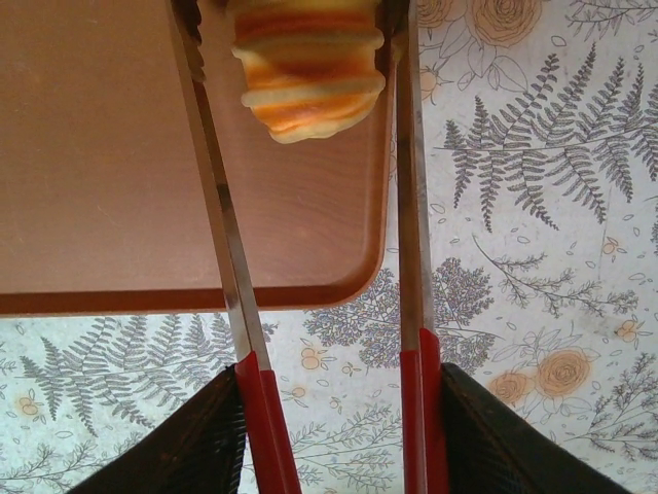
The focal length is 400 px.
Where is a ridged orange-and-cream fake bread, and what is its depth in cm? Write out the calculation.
Location: (304, 51)
Endpoints: (245, 72), (374, 66)
Span in the image = sqrt((374 - 245)**2 + (72 - 66)**2) = 129 px
True span ~ 5.6 cm
Distance from the camera = focal length * true span / span in the image = 400 * 5.6 / 129 = 17.4 cm
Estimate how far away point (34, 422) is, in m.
0.255
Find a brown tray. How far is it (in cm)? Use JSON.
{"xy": [106, 232], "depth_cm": 21.6}
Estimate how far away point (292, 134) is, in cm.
18.1
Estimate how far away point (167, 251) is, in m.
0.223
